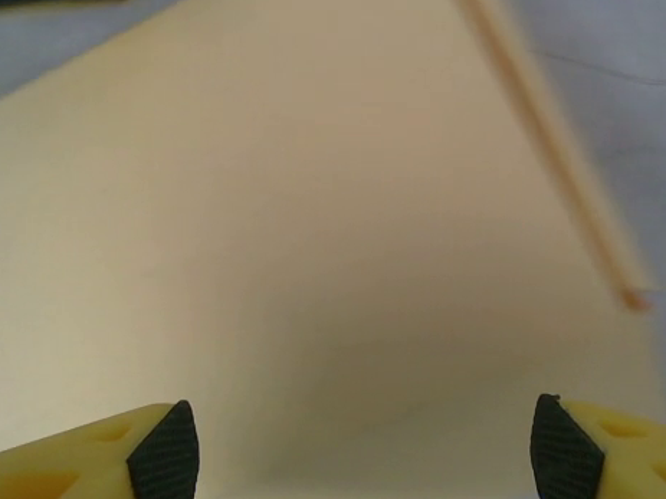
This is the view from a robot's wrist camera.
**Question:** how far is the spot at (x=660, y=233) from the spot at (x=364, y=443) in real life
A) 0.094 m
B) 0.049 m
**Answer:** A)

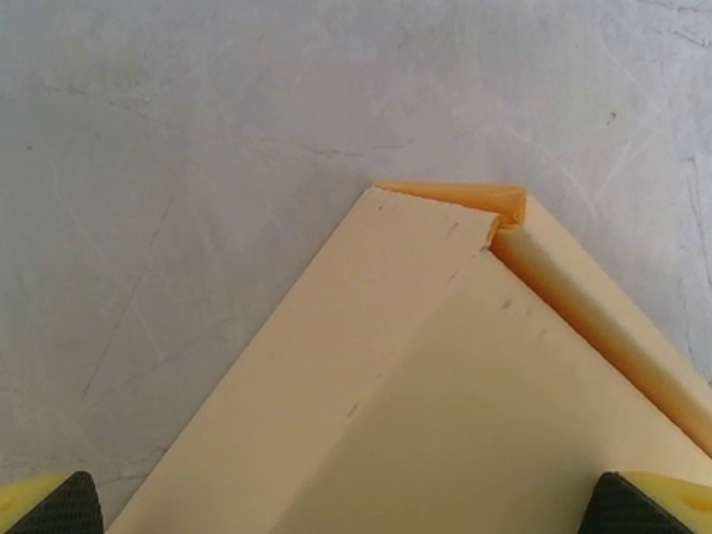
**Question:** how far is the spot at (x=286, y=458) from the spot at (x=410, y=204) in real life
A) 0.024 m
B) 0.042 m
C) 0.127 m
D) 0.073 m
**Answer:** B)

